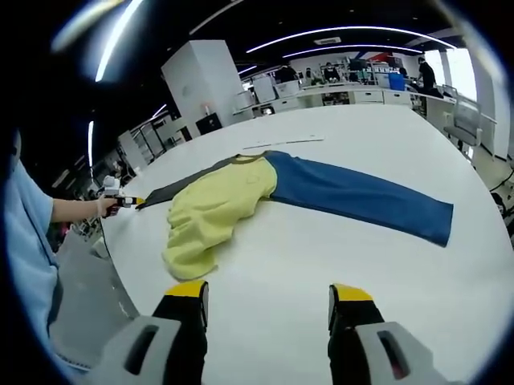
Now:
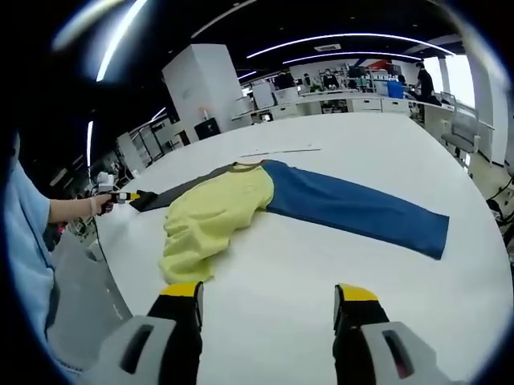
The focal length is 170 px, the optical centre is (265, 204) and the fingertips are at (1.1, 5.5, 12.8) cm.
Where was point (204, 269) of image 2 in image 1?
[208, 259]
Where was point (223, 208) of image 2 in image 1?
[226, 199]
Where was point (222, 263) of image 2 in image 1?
[225, 252]
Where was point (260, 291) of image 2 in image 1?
[264, 280]
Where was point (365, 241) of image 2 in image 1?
[369, 227]
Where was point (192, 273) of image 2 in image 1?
[196, 263]
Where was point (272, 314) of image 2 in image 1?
[276, 303]
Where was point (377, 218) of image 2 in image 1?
[381, 206]
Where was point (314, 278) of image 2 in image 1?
[317, 268]
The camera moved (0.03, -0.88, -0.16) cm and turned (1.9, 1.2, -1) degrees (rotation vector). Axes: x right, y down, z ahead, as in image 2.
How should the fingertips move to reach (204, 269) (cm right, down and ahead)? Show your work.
Match in image 1: (208, 259)
Lens distortion: small
With the camera's turn undone = (208, 259) rotated by (-1.9, -1.2, 1) degrees = (202, 265)
Parallax in y = 265 - 269 = -4 px, too small to triangulate
Depth ≈ 22.2 cm
Right of the camera ≈ -8.9 cm
Down from the camera ≈ 9.5 cm
Offset = (right, down, depth) - fingertips = (-8.9, 9.5, 22.2) - (1.1, 5.5, 12.8) = (-10.0, 4.0, 9.4) cm
Between the fingers? no
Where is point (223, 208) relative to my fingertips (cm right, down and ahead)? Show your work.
Match in image 1: (226, 199)
Lens distortion: small
With the camera's turn undone = (226, 199) rotated by (-1.9, -1.2, 1) degrees = (222, 204)
Parallax in y = 204 - 208 = -4 px, too small to triangulate
Depth ≈ 33.0 cm
Right of the camera ≈ -8.3 cm
Down from the camera ≈ 0.9 cm
Offset = (right, down, depth) - fingertips = (-8.3, 0.9, 33.0) - (1.1, 5.5, 12.8) = (-9.4, -4.6, 20.2) cm
Between the fingers? no
